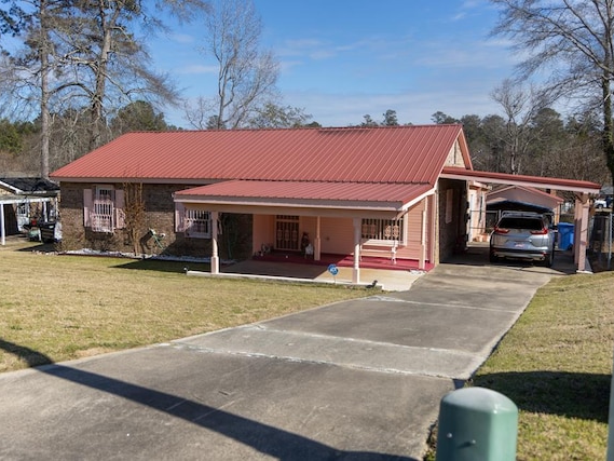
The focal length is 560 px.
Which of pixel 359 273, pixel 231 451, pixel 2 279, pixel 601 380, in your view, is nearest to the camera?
pixel 231 451

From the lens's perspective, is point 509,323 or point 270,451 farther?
point 509,323

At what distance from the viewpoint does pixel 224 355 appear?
7.39 meters

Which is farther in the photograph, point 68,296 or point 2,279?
point 2,279

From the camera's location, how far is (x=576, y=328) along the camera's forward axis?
835 centimetres

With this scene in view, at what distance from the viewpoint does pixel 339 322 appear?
9891 millimetres

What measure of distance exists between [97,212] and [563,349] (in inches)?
731

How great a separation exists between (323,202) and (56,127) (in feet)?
79.5

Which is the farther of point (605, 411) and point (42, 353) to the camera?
point (42, 353)

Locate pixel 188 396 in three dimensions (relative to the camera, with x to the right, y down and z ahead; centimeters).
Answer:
(-122, 171, 572)

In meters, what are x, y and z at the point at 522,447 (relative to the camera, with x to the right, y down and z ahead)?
(1.65, 1.66, 4.28)

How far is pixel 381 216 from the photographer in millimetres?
14228

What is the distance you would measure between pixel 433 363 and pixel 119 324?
496 cm

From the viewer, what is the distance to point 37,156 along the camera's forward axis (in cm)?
4286

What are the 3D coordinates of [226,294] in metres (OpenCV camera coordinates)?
(-1.87, 1.47, 12.84)

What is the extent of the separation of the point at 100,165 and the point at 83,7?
15723 millimetres

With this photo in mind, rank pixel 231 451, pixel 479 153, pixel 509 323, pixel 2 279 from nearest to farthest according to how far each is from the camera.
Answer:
pixel 231 451 < pixel 509 323 < pixel 2 279 < pixel 479 153

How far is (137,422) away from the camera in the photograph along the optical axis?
504 centimetres

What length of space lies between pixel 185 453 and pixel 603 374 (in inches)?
167

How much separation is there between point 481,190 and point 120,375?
24.8 meters

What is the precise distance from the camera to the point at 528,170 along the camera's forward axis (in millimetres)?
54055

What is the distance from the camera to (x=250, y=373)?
659cm

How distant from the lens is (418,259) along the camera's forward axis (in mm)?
17624
